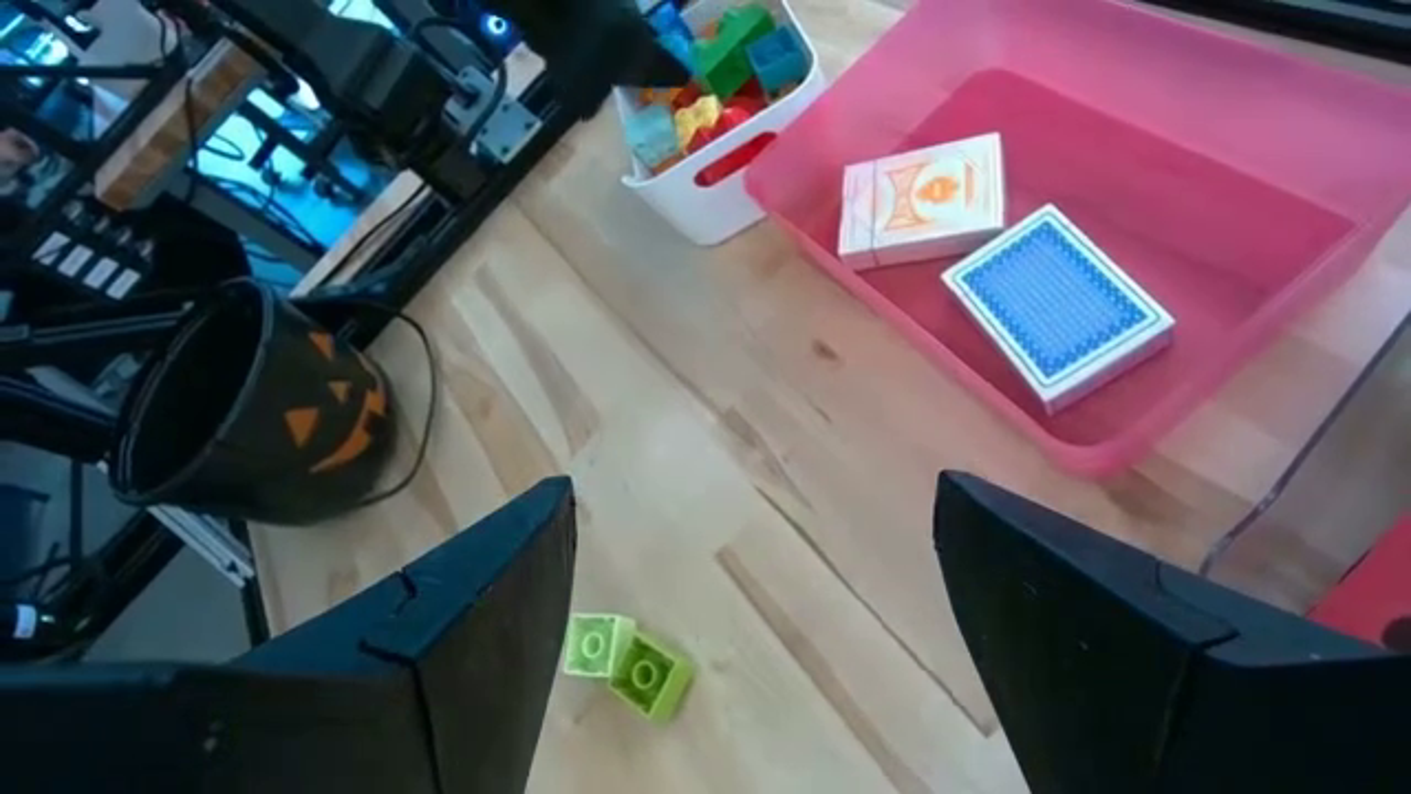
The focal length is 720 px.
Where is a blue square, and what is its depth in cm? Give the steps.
Pixel: (1065, 309)
Endpoints: (1009, 336), (1102, 265)
Span in pixels = sqrt((1102 - 1009)^2 + (336 - 265)^2) = 117 px
Actual span ≈ 5.4 cm
Distance = focal length * actual span / span in pixels = 720 * 5.4 / 117 = 33.2 cm
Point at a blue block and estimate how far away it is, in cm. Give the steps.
Pixel: (777, 51)
Endpoints: (755, 73), (803, 47)
Span in pixels = sqrt((803 - 755)^2 + (73 - 47)^2) = 55 px
Actual span ≈ 3.6 cm
Distance = focal length * actual span / span in pixels = 720 * 3.6 / 55 = 47.1 cm
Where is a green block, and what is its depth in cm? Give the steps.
Pixel: (649, 682)
Endpoints: (637, 706), (667, 650)
Span in pixels = sqrt((667 - 637)^2 + (706 - 650)^2) = 64 px
Actual span ≈ 3.2 cm
Distance = focal length * actual span / span in pixels = 720 * 3.2 / 64 = 36.0 cm
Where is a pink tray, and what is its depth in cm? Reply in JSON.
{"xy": [1213, 151], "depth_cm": 35.9}
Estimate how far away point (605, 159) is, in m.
0.606
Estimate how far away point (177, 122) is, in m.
1.328
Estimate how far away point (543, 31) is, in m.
0.409
